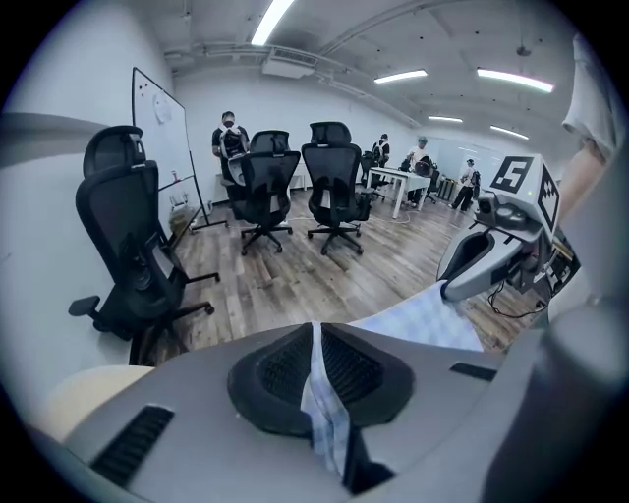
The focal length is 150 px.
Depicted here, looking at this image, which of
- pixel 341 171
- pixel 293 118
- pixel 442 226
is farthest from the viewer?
pixel 293 118

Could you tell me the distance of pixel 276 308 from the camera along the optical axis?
98.5 cm

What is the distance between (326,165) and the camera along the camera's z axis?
3.513 ft

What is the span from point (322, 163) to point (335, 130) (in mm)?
275

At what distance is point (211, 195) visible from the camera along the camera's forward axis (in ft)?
8.67

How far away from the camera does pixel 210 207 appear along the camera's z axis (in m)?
2.55

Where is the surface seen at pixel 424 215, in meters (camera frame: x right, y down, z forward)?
(2.230, -0.738, 2.625)

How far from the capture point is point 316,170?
1151mm

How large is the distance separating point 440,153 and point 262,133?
237.31 inches

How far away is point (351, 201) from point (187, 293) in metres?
1.61

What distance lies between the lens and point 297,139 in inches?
116.47

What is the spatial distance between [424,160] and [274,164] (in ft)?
9.43

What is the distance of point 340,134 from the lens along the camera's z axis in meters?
0.86

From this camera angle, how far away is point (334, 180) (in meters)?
1.14

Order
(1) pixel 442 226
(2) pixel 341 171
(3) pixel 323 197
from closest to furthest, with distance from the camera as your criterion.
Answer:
(2) pixel 341 171 < (3) pixel 323 197 < (1) pixel 442 226

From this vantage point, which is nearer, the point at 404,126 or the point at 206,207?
the point at 206,207

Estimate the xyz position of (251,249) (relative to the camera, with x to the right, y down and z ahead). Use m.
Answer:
(-0.714, -0.025, 1.561)

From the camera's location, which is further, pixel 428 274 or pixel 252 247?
pixel 252 247

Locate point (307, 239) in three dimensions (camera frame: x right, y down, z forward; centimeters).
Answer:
(-10.3, -14.4, 174.9)

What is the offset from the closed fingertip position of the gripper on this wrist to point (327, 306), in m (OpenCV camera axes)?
(0.077, 0.337, 0.908)

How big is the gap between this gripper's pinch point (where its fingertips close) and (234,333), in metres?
0.99

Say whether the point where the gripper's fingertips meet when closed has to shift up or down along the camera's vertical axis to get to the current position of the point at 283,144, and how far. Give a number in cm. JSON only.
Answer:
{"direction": "up", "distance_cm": 85.0}

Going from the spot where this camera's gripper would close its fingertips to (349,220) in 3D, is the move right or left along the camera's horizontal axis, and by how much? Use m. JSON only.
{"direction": "right", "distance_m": 0.301}

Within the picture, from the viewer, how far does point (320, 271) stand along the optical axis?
1307mm

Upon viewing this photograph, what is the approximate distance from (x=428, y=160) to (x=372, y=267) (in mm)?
2577

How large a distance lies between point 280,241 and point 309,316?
1011 millimetres

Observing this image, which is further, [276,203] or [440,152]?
[440,152]
